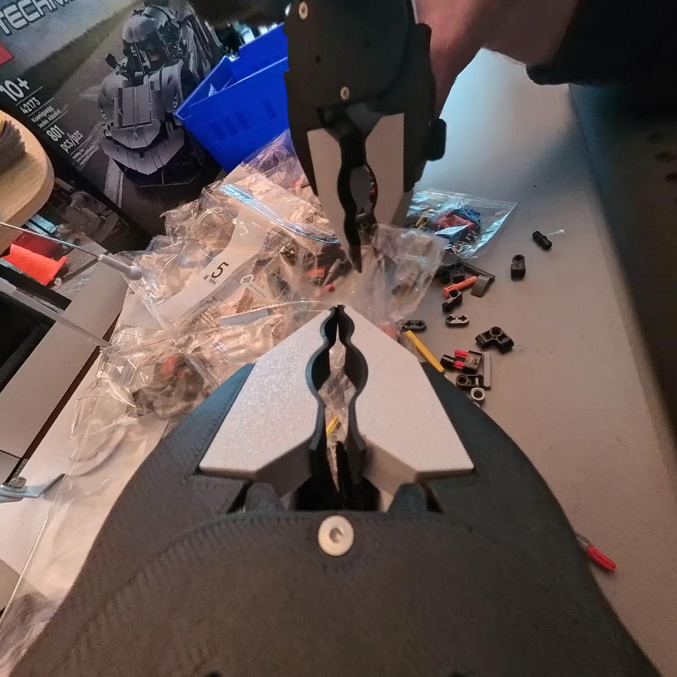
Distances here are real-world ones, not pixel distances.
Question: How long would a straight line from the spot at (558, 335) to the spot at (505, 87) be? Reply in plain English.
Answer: Looks like 12.8 in.

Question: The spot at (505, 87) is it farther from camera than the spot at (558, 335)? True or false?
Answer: True.

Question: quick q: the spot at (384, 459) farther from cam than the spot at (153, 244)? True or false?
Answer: False.

